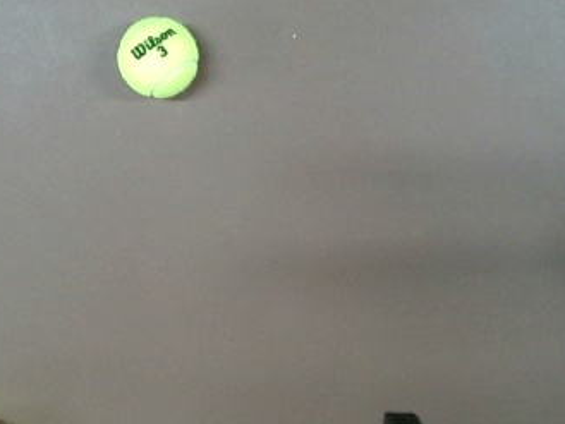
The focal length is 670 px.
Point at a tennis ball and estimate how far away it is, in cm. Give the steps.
Position in the image: (157, 54)
Edge pixels: (117, 57), (198, 57)
Apparent size = 198 - 117 = 81 px
Actual size ≈ 6.7 cm
Depth = focal length * actual size / apparent size = 670 * 6.7 / 81 = 55.4 cm
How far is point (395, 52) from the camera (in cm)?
60.8
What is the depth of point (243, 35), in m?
0.60
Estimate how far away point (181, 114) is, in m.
0.61
